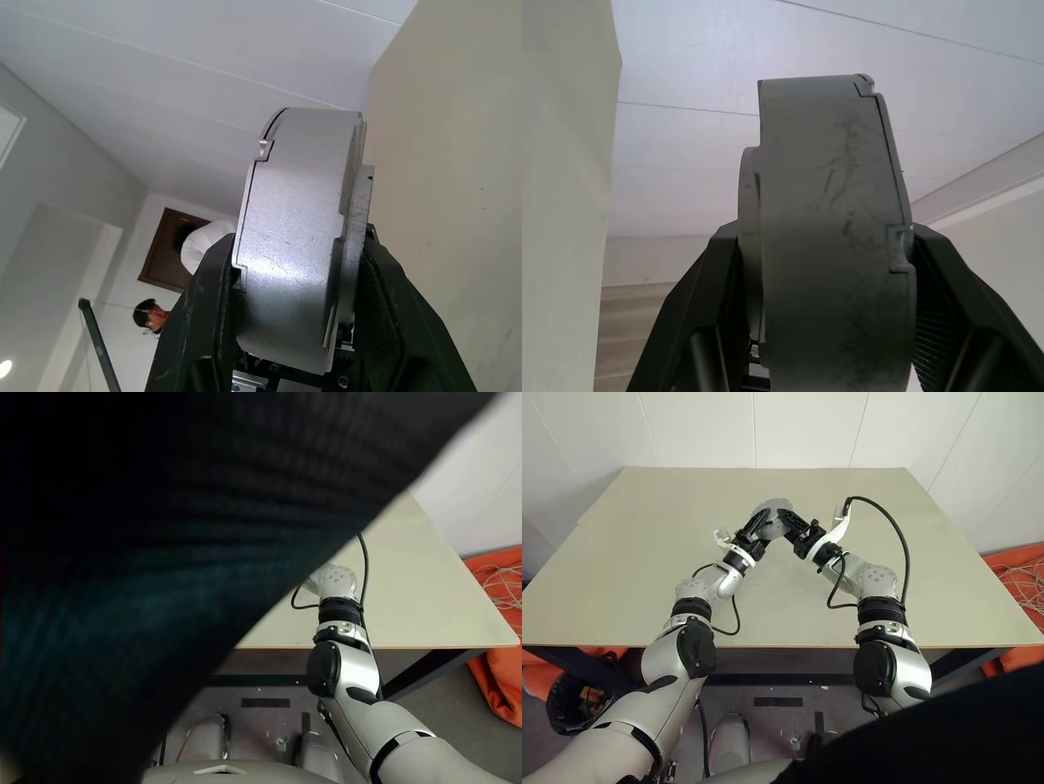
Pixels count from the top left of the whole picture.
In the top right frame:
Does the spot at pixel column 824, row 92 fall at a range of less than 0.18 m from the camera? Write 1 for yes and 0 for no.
1
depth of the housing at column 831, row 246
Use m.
0.071 m.
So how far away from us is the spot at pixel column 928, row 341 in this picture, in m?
0.072 m.
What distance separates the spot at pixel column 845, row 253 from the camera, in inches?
2.8 in.
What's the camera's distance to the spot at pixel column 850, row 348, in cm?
7.1 cm.
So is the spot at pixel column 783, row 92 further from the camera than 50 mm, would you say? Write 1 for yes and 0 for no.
1
